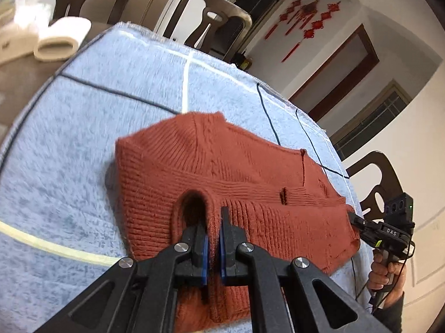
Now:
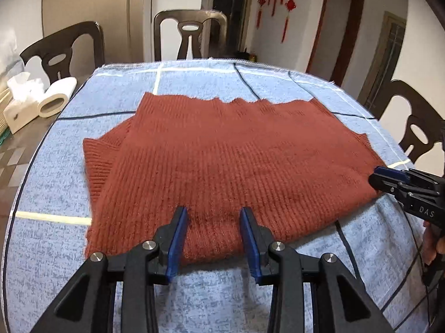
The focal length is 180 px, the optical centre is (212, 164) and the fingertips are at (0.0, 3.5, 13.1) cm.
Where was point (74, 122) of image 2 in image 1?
[84, 90]
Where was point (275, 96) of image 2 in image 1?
[288, 137]
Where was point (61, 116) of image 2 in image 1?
[66, 73]
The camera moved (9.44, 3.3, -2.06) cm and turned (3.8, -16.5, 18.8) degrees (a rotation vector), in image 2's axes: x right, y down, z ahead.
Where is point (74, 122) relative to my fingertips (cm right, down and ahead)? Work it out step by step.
Match in image 1: (84, 90)
Lens distortion: too large to triangulate
Estimated depth ≈ 19.4 cm
Right of the camera ≈ -19.6 cm
Down from the camera ≈ -6.0 cm
From the fingertips = (right, down, depth) - fingertips = (-19.6, -6.0, 19.4) - (0.0, 3.5, 13.1) = (-19.6, -9.5, 6.3) cm
Would closing now pinch that exact spot? no
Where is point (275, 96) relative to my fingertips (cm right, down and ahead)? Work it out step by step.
Match in image 1: (288, 137)
Lens distortion: large, but it mostly cancels out here
Without the rotation = (288, 137) rotated by (-3.8, 16.5, -18.8) degrees = (343, 109)
Parallax in x = 343 - 275 = 68 px
Pixels from centre = 343 - 212 = 131 px
Depth = (focal length · move right - pixels from centre · move ahead) / parallax = (180 · 9.44 - 131 · (-2.06)) / 68 = (1699.2 - (-269.86)) / 68 = 1969.06 / 68 = 29.0 cm
Right of the camera ≈ 11.3 cm
Down from the camera ≈ -12.1 cm
From the fingertips = (right, down, depth) - fingertips = (11.3, -12.1, 29.0) - (0.0, 3.5, 13.1) = (11.3, -15.6, 15.9) cm
Would closing now pinch that exact spot? no
